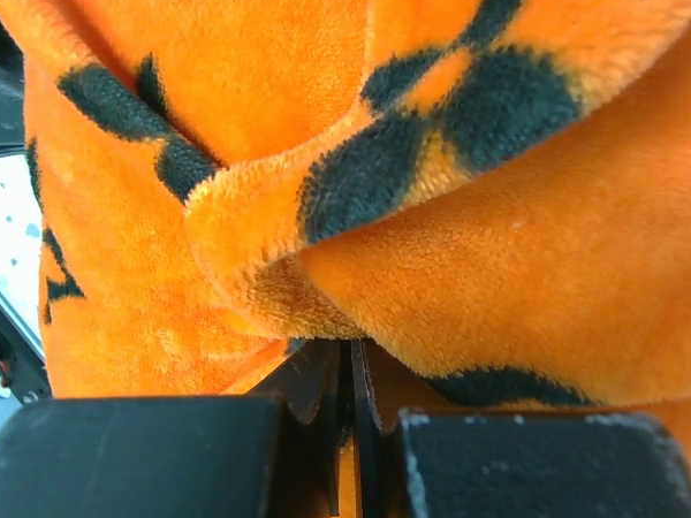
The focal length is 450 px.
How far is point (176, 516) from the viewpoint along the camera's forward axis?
29mm

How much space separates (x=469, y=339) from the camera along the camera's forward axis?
3.47 inches

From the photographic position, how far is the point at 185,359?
0.440 ft

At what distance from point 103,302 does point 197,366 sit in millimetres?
39

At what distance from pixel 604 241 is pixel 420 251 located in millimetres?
34

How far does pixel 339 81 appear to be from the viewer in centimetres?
10.0

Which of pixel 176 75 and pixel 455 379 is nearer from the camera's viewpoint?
pixel 455 379

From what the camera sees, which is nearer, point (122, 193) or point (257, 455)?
point (257, 455)

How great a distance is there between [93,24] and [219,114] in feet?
0.14

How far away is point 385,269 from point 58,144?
109 mm

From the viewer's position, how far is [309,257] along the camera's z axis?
9.1 centimetres

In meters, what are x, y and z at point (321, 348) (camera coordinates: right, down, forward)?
(-0.006, 0.021, 0.106)

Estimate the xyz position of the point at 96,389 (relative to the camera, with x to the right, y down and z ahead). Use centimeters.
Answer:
(-8.5, 4.5, 15.4)

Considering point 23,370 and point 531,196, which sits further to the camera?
point 23,370

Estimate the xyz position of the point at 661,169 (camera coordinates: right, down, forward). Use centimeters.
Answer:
(5.6, -1.6, 7.9)

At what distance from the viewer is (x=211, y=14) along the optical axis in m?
0.11

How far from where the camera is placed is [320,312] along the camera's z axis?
0.330 feet

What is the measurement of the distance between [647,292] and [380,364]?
5.3cm

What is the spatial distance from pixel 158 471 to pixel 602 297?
0.08 m

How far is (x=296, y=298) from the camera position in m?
0.10

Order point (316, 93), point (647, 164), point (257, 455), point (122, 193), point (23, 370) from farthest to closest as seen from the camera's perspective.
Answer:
point (23, 370), point (122, 193), point (316, 93), point (647, 164), point (257, 455)

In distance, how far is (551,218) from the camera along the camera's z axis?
83 mm

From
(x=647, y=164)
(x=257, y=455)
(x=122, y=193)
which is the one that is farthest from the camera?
(x=122, y=193)
